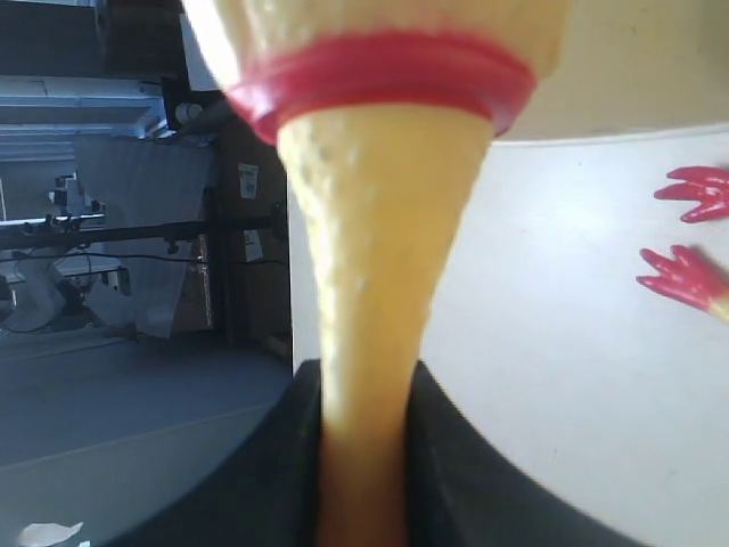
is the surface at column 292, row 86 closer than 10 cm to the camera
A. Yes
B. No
A
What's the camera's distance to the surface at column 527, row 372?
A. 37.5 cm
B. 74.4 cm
A
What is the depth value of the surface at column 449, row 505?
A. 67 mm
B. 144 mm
A
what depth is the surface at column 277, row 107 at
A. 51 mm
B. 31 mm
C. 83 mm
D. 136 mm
C
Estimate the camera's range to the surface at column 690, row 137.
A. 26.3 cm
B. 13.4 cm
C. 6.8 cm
A
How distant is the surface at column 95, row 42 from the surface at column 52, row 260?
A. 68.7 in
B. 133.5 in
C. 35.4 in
C
